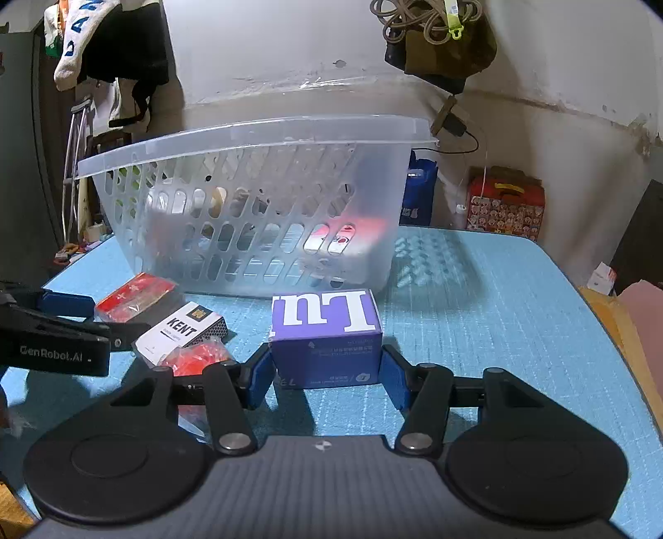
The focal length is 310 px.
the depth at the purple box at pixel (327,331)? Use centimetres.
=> ~13.1 cm
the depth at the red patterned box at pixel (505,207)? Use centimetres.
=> ~82.8 cm
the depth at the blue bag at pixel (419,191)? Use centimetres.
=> ~79.3 cm
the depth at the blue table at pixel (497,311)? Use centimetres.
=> ~21.0 cm
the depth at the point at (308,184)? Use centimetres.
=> ~17.5 cm
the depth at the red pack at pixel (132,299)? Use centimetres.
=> ~19.1 cm
